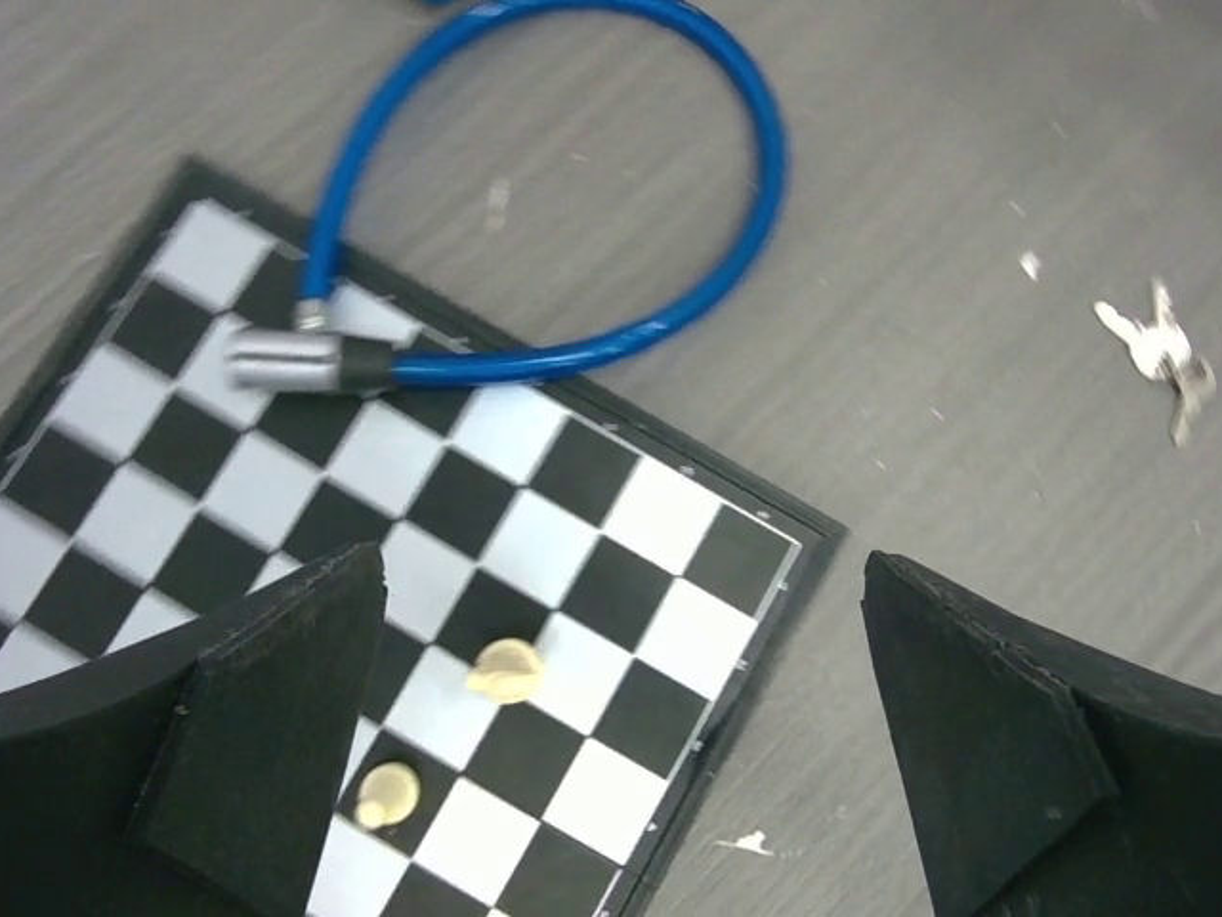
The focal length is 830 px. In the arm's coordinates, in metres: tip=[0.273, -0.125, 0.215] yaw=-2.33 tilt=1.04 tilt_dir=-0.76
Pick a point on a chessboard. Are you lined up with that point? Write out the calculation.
Chessboard: pixel (583, 539)
Going straight down, the gripper lands at: (619, 582)
Offset right in the image ≈ -0.014 m
Offset up in the image ≈ 0.017 m
Image right, in the arm's axes = (cos(yaw), sin(yaw)) = (cos(-2.33), sin(-2.33)) = (-0.688, -0.725)
Image up, in the arm's axes = (-sin(yaw), cos(yaw)) = (0.725, -0.688)
Move = offset right · image right + offset up · image up = -0.014 · (-0.688, -0.725) + 0.017 · (0.725, -0.688) = (0.022, -0.002) m
New position = tip + move = (0.273, -0.125) + (0.022, -0.002) = (0.295, -0.127) m
Distance to move = √(0.022² + (-0.002)²) = 0.022 m
Lined up (within 0.02 m)? 0.022 ≥ 0.02, so no
